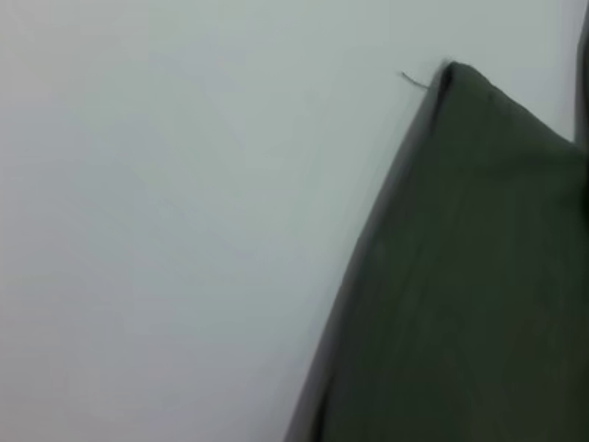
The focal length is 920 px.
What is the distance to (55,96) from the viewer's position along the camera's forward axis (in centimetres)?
18.1

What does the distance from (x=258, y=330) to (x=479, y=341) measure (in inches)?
2.72

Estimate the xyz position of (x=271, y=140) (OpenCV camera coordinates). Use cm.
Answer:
(-0.5, -1.9, 21.3)

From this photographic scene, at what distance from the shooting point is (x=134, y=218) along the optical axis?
0.188 m

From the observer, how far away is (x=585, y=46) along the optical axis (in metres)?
0.294

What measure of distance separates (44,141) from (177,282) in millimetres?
40

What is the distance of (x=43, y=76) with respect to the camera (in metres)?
0.180

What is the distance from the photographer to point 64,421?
0.571 feet

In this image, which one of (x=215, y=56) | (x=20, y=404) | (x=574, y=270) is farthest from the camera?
(x=574, y=270)

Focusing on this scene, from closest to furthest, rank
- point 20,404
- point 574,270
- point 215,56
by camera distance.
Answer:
point 20,404
point 215,56
point 574,270

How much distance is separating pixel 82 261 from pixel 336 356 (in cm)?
6.7

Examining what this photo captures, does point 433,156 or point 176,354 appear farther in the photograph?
point 433,156

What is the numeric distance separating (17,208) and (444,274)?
0.374ft

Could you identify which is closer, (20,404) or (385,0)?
(20,404)

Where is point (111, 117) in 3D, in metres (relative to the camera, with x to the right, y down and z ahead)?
(-0.038, -0.021, 0.188)

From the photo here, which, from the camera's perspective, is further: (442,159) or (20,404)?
(442,159)

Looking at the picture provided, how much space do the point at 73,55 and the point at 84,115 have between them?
0.013 m

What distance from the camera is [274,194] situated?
211 millimetres

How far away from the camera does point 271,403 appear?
0.204 meters

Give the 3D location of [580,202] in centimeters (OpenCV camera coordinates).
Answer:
(8.4, -0.6, 27.9)

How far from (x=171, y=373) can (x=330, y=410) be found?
0.141 feet

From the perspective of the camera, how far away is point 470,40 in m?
0.261

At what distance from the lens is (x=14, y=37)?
0.582 feet
